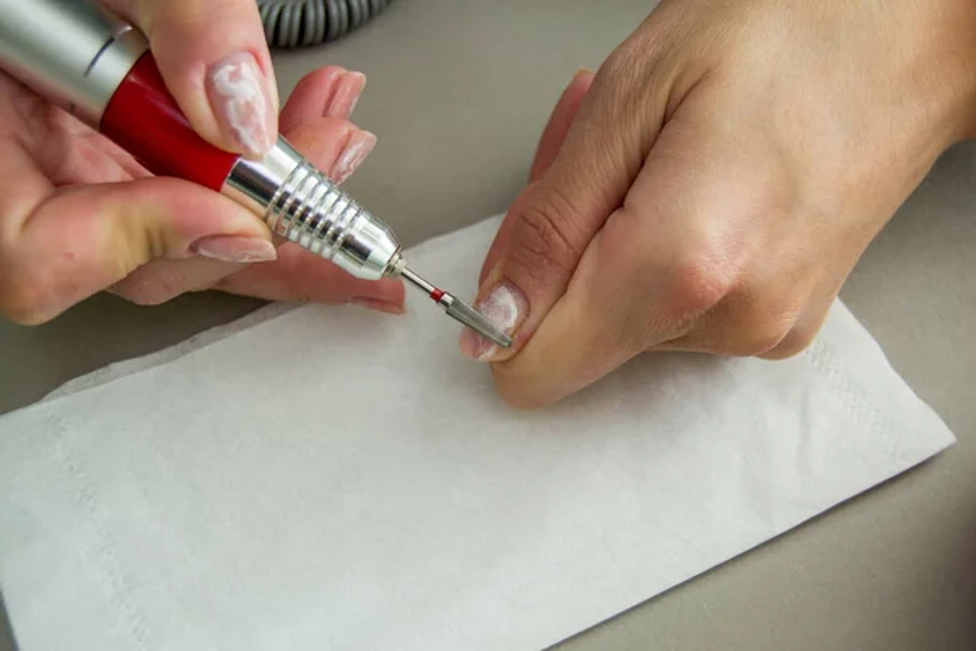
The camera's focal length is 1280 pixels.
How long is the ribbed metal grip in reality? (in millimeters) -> 36
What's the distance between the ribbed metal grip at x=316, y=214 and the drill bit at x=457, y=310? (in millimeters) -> 43
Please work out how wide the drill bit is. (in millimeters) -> 4
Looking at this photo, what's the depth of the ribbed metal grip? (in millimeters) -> 240
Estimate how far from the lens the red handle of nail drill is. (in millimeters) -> 236
